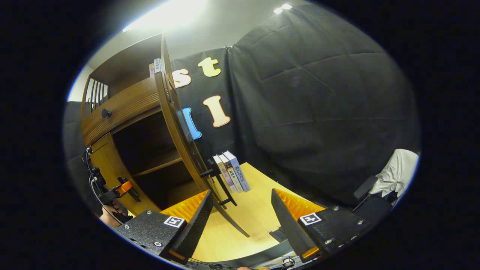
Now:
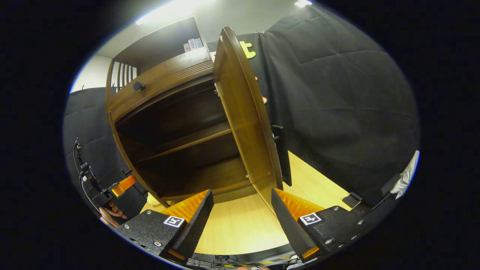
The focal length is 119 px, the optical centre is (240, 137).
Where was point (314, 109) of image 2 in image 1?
[275, 125]
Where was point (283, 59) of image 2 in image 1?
[246, 76]
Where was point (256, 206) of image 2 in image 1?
[224, 222]
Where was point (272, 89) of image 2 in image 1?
[235, 108]
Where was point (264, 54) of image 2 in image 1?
[229, 71]
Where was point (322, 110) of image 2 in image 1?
[282, 125]
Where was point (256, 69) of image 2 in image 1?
[220, 87]
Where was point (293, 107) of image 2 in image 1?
[255, 123]
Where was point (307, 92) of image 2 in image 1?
[267, 108]
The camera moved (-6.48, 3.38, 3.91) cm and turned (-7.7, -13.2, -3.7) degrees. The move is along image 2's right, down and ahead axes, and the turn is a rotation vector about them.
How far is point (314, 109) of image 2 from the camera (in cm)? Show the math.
In image 1: (275, 125)
Lens distortion: too large to triangulate
Estimated depth ≈ 63.2 cm
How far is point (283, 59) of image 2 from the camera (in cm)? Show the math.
In image 1: (246, 76)
Lens distortion: too large to triangulate
Estimated depth ≈ 70.8 cm
